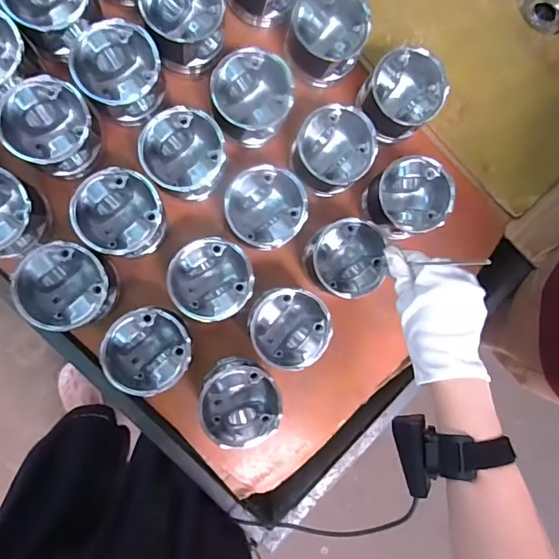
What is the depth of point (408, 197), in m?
0.57
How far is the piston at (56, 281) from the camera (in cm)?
53.6
